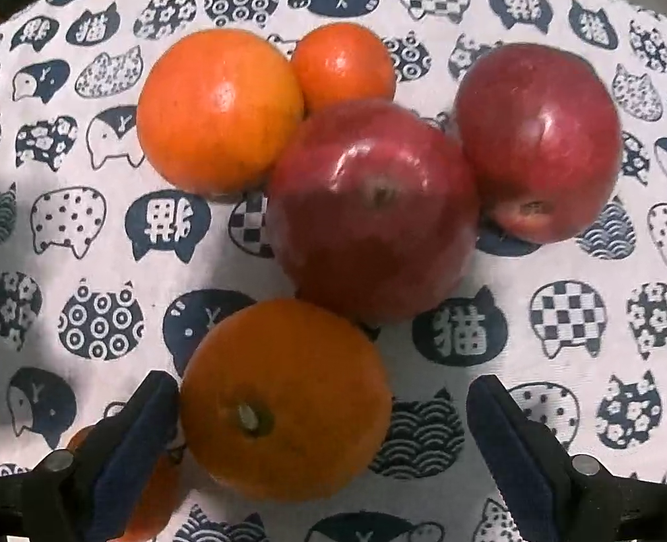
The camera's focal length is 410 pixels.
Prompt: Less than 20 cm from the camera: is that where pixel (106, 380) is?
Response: yes

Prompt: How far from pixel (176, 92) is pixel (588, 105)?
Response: around 13.6 cm

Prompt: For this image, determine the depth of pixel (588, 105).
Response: around 10.4 cm

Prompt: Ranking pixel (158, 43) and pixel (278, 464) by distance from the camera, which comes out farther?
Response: pixel (158, 43)

